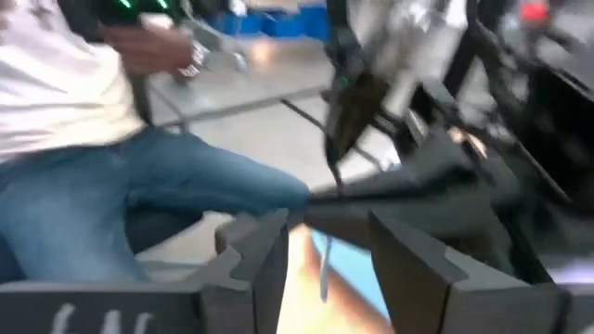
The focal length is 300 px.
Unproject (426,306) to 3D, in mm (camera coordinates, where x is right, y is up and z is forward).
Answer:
(28, -31, 66)

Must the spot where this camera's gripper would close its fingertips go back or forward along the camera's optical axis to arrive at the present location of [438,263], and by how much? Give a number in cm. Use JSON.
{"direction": "back", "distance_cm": 4.5}

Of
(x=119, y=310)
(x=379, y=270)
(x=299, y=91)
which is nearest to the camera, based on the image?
(x=119, y=310)

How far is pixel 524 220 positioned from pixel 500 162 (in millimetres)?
29

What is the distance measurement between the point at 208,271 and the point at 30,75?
0.702 metres

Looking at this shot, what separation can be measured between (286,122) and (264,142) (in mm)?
339

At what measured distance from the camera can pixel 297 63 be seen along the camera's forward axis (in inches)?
132.08

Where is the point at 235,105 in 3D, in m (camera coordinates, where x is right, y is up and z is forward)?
(-0.501, 0.502, 2.385)

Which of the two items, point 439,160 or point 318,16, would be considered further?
point 318,16

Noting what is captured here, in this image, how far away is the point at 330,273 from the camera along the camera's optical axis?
361 mm

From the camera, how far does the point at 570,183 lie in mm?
118

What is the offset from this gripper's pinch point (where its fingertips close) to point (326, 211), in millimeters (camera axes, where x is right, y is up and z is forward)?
(3, -2, 31)

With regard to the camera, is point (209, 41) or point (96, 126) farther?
point (209, 41)

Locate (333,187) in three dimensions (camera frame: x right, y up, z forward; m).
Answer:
(0.018, -0.010, 0.149)

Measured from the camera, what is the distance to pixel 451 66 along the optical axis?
498 mm

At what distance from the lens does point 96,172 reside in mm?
676

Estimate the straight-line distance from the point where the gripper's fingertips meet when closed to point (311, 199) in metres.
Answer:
0.038

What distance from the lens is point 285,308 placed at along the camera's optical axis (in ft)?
1.051

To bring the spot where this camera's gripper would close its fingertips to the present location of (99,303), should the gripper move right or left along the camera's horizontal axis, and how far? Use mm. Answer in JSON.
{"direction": "left", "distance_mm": 34}

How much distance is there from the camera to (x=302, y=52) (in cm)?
372.7

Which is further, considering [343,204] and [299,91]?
[299,91]

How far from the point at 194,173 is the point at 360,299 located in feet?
1.654

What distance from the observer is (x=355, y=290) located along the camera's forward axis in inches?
13.61

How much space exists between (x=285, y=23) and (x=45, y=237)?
2.918 meters

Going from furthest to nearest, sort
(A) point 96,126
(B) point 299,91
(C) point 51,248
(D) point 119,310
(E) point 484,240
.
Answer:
(B) point 299,91
(A) point 96,126
(C) point 51,248
(E) point 484,240
(D) point 119,310

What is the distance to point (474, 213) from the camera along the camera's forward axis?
12.3 cm

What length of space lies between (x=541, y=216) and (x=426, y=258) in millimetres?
90
